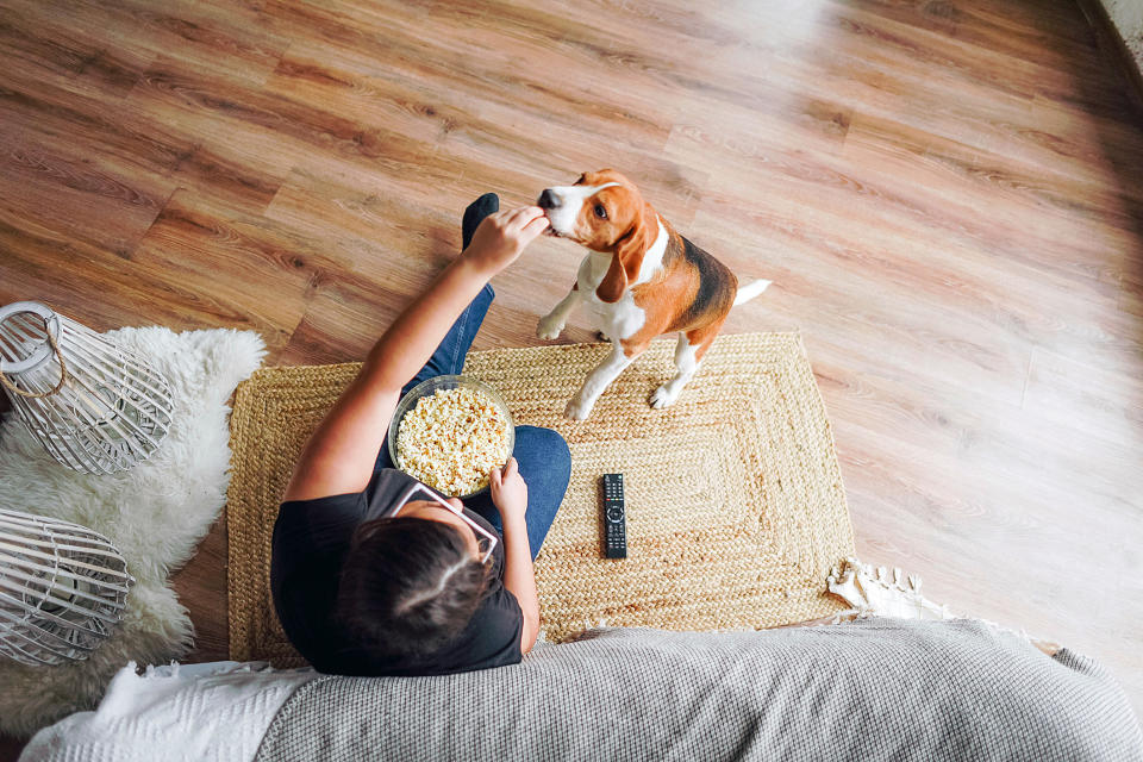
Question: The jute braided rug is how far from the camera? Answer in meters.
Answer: Estimated at 1.7 meters.

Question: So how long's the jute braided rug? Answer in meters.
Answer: About 1.3 meters, I think.

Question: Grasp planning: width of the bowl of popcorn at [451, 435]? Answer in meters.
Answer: Something like 0.2 meters.

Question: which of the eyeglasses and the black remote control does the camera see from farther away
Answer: The black remote control, by depth.

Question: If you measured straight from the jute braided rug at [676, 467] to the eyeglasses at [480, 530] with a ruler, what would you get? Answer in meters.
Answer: Straight line: 0.6 meters.

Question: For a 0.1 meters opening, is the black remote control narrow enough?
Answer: Yes

